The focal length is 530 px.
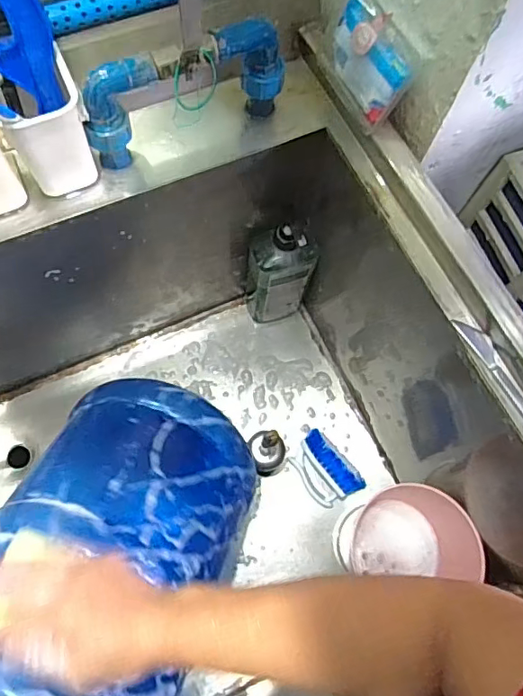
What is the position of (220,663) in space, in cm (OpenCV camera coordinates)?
(-2.8, 21.6, 38.2)

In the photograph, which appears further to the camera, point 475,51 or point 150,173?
point 150,173

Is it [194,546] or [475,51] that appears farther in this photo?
[194,546]

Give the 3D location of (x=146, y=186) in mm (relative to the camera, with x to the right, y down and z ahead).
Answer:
(-120, -168, 534)

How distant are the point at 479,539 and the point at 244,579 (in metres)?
0.331

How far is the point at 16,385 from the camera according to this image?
82.3 cm

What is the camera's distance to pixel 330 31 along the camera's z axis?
1.718 ft

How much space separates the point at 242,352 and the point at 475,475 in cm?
40.4

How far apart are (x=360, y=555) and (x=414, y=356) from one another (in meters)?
0.438

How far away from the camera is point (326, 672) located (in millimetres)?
369

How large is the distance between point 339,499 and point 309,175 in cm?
46.9

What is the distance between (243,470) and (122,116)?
41.1cm

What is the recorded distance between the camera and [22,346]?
884 mm

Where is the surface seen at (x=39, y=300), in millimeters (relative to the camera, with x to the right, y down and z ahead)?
(-372, -80, 870)

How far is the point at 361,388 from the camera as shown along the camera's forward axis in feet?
2.869

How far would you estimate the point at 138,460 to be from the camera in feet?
1.811

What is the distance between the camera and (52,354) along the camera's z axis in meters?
0.889

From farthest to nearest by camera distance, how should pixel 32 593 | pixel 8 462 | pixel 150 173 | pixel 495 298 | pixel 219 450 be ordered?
pixel 8 462
pixel 219 450
pixel 150 173
pixel 495 298
pixel 32 593

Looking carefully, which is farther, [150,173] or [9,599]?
[150,173]

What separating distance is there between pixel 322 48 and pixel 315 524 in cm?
63.3

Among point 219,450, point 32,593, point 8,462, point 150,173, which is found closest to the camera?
point 32,593

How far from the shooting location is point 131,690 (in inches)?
17.39

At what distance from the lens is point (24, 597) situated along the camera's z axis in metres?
0.401
